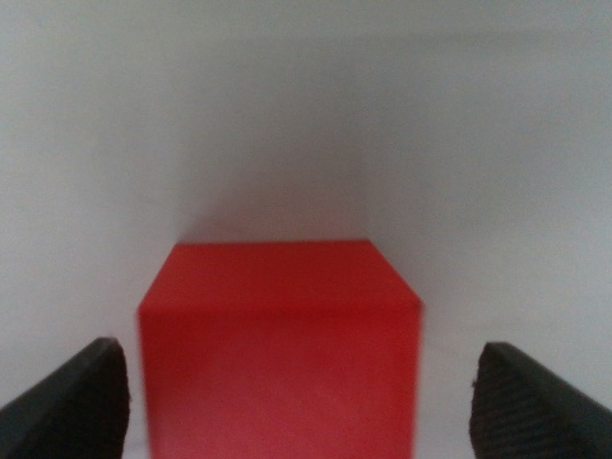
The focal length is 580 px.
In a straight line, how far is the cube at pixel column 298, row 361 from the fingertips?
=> around 0.9 centimeters
